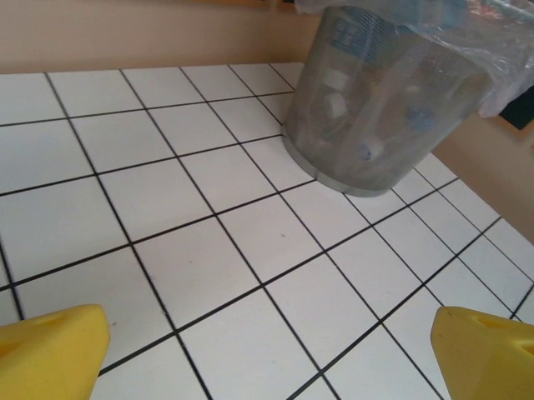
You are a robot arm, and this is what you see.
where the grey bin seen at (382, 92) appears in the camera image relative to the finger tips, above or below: above
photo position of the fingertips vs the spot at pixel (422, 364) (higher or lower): higher
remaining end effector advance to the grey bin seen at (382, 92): 0.32 m
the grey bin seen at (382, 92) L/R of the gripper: right
